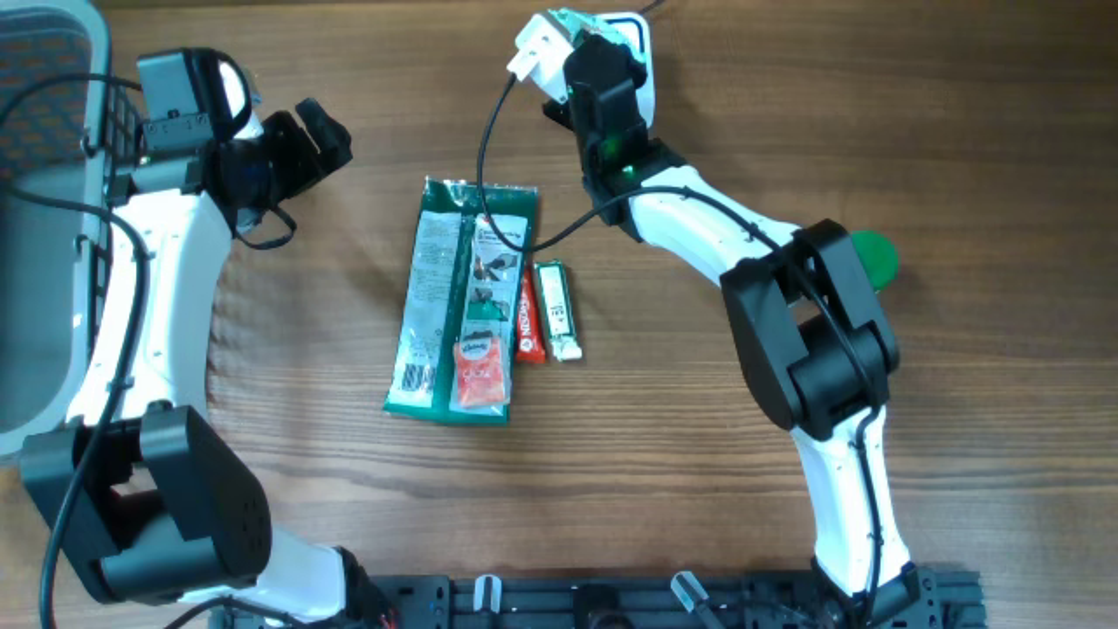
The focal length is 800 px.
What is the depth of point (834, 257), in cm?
54.6
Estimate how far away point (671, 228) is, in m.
0.67
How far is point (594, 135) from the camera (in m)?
0.75
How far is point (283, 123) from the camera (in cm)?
71.5
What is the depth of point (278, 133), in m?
0.72
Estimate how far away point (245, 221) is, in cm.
74.6
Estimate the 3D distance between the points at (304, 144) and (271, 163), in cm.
3.9
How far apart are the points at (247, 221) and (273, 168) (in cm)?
7.8
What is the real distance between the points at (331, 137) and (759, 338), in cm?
43.4
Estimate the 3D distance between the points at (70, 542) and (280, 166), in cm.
37.2
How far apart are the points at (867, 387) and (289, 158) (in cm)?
52.7
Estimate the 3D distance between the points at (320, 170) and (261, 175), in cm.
6.1
